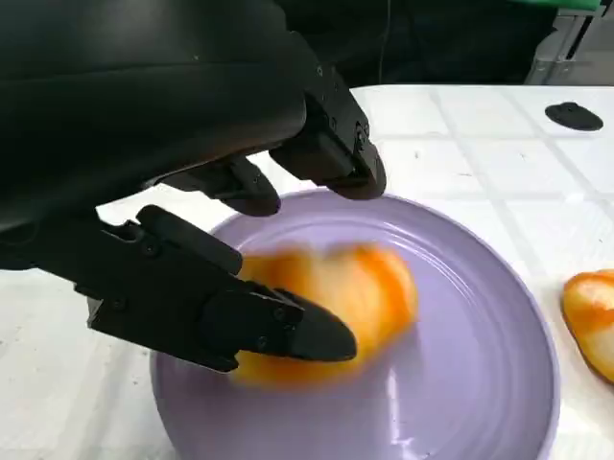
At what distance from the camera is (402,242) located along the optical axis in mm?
246

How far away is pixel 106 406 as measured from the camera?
7.37 inches

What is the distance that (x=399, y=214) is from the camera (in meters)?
0.250

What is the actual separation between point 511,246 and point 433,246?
0.073 meters

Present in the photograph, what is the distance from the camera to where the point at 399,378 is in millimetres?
194

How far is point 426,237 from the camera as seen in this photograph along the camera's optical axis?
24.2 cm

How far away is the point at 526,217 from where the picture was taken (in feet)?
0.956

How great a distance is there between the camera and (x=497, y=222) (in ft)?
0.940

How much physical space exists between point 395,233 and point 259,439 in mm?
147

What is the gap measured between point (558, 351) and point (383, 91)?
0.328 m

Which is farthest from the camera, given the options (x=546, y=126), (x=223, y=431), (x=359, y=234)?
(x=546, y=126)

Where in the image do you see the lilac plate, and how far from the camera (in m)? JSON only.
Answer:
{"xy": [480, 373], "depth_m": 0.194}

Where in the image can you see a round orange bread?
(335, 306)

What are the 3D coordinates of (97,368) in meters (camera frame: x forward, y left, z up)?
(0.201, 0.115, -0.074)

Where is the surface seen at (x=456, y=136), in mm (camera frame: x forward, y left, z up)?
(373, -143, 95)

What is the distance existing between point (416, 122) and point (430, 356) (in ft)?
0.867

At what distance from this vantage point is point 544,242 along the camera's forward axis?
0.895ft

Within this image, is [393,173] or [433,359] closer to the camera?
[433,359]

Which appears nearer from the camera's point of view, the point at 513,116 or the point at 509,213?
the point at 509,213
